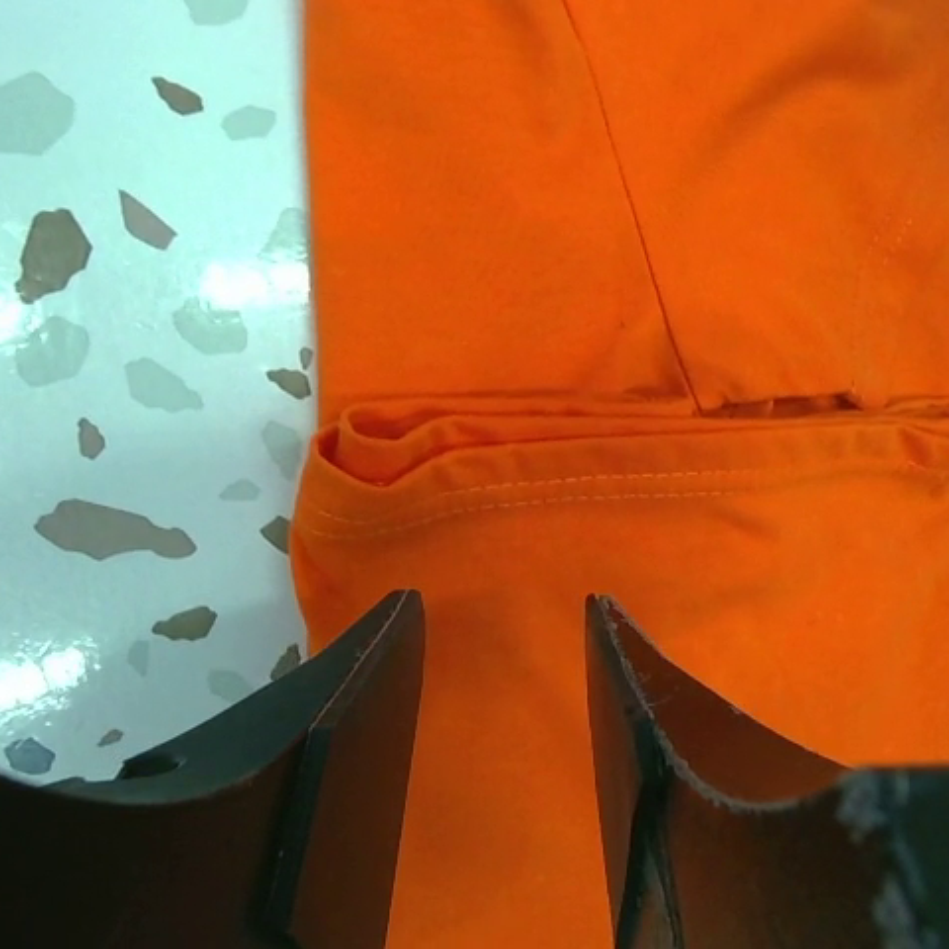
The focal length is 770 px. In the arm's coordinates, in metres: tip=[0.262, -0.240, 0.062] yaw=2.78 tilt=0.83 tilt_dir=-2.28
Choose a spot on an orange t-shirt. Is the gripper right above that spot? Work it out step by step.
Orange t-shirt: pixel (643, 248)
Going straight down, the gripper lands at: (451, 572)
Error right in the image ≈ 0.052 m
Error up in the image ≈ 0.081 m
Image right, in the arm's axes = (cos(yaw), sin(yaw)) = (cos(2.78), sin(2.78)) = (-0.935, 0.354)
Image up, in the arm's axes = (-sin(yaw), cos(yaw)) = (-0.354, -0.935)
Move = error right × image right + error up × image up = 0.052 × (-0.935, 0.354) + 0.081 × (-0.354, -0.935) = (-0.077, -0.057) m
Goal = tip + move = (0.262, -0.240) + (-0.077, -0.057) = (0.185, -0.297) m
Length of the move = √((-0.077)² + (-0.057)²) = 0.096 m
Lined up (within 0.02 m)? 0.096 ≥ 0.02, so no
